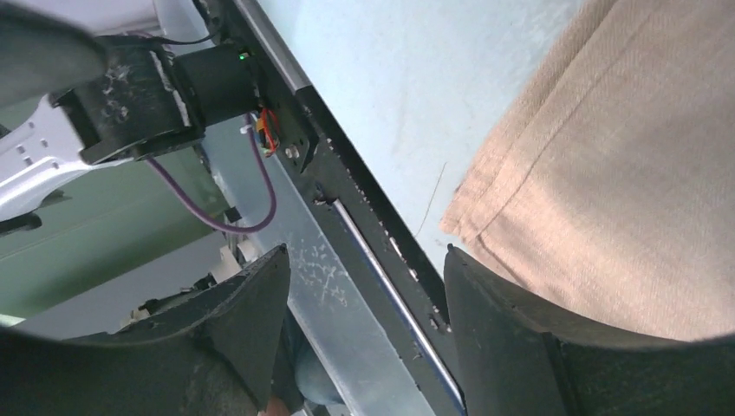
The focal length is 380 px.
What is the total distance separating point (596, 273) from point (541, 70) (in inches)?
3.39

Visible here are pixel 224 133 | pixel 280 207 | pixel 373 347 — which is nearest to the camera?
pixel 373 347

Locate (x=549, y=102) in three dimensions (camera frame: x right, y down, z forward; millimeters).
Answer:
(67, -40, 140)

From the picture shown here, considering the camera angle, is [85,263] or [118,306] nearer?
[85,263]

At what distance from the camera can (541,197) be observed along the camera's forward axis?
6.35 inches

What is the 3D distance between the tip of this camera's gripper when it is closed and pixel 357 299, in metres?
0.27

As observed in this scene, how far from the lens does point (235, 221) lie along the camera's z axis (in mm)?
793

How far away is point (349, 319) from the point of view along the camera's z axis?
0.47 meters

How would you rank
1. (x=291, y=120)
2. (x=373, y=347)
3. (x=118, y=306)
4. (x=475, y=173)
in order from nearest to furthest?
(x=475, y=173), (x=291, y=120), (x=373, y=347), (x=118, y=306)

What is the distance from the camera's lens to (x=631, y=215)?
132 mm

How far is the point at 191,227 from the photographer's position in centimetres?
179.7

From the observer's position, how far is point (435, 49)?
0.17m

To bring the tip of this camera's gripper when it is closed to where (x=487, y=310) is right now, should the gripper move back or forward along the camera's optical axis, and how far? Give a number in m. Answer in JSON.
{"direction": "back", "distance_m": 0.055}

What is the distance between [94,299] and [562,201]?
2.12 metres

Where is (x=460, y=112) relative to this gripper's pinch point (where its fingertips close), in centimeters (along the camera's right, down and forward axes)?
(4.5, -6.3, 3.0)

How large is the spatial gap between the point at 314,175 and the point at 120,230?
4.852 feet

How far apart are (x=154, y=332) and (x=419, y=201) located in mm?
189

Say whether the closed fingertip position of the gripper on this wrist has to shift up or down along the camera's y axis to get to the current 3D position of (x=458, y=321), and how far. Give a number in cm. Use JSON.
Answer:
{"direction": "down", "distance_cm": 2.1}

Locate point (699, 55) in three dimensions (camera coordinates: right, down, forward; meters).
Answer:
(0.089, -0.041, 0.100)

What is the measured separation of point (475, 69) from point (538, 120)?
0.04 meters

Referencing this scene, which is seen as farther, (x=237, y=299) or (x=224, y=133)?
(x=224, y=133)

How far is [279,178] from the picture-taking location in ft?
1.46

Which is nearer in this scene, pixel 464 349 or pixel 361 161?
pixel 464 349

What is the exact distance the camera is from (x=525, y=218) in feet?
0.57

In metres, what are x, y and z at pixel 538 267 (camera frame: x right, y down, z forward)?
(0.081, 0.029, 0.180)

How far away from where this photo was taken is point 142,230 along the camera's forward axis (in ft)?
5.13
